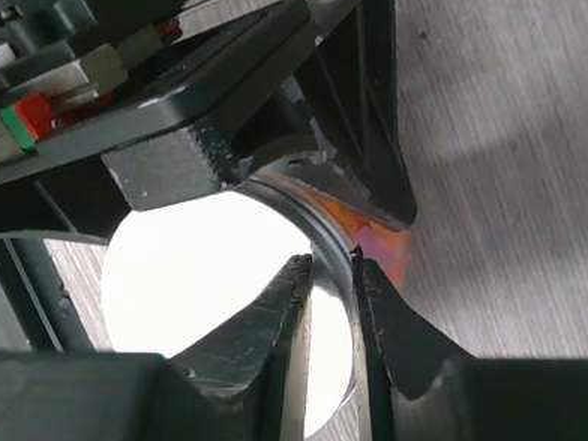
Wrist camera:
Question: Please tell me whether the spot at (353, 194) or the spot at (114, 89) is farther from the camera.
1. the spot at (114, 89)
2. the spot at (353, 194)
Answer: 2

Question: depth from camera for the spot at (275, 288)
1. 0.014m
2. 0.028m
3. 0.059m
4. 0.122m
Answer: 4

Question: Estimate depth: the spot at (185, 29).
1. 0.027m
2. 0.110m
3. 0.055m
4. 0.222m
Answer: 4

Question: The spot at (243, 92) or the spot at (540, 342): which one is farther away from the camera?
1. the spot at (540, 342)
2. the spot at (243, 92)
Answer: 1

Question: Estimate how far from the lens the spot at (561, 305) is.
1. 0.397m
2. 0.195m
3. 0.096m
4. 0.810m
Answer: 2

Question: Determine the distance from the spot at (114, 89) to the spot at (185, 29).
1. 0.278m
2. 0.604m
3. 0.128m
Answer: 3

Question: Q: distance between the spot at (275, 288) and the spot at (353, 194)?
1. 0.044m
2. 0.100m
3. 0.029m
4. 0.066m
Answer: 1

Question: What is the Euclidean distance between the spot at (561, 305) and the spot at (243, 92)?
1. 0.077m
2. 0.151m
Answer: 2

